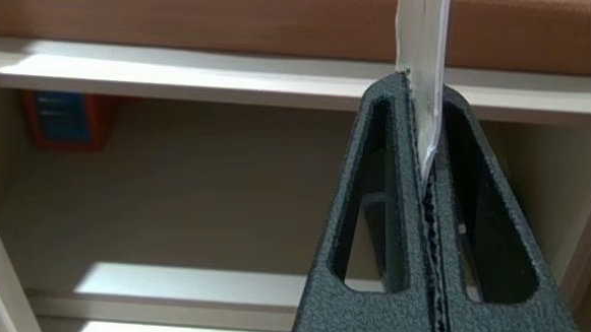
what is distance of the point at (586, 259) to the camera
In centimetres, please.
74 centimetres
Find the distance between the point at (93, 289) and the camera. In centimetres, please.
91 centimetres
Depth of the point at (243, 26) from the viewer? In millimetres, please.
640 millimetres
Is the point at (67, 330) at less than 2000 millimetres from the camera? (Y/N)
Y
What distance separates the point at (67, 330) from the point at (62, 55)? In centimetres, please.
44 centimetres
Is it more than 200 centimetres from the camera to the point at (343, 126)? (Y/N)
N
